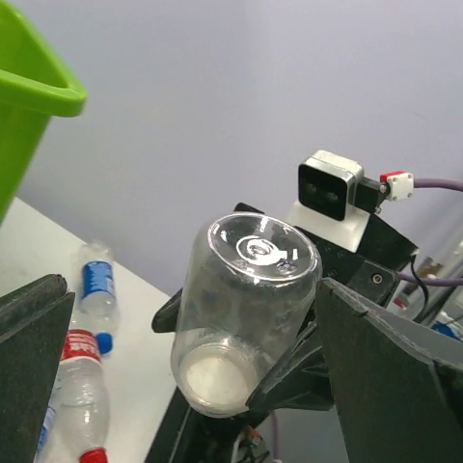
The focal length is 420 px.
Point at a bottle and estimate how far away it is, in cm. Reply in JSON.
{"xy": [82, 390], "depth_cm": 52.6}
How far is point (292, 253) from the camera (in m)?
0.218
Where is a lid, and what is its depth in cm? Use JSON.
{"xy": [102, 338], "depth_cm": 63.0}
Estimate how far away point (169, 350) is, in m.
0.737
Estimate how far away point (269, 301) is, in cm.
20.5
